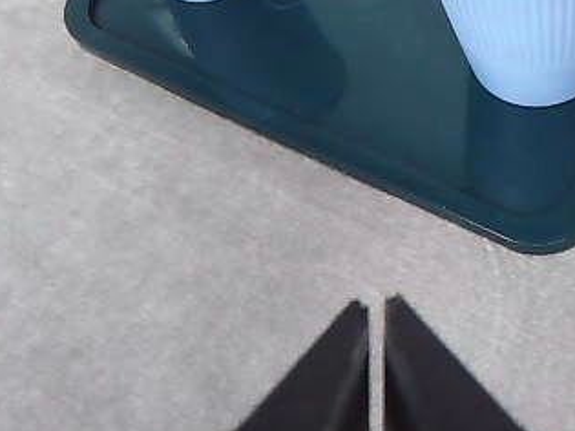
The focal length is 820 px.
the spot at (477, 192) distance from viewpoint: 303mm
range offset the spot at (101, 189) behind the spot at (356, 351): 250mm
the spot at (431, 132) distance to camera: 319mm
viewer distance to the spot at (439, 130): 319mm
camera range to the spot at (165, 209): 343mm
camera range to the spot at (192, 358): 314mm
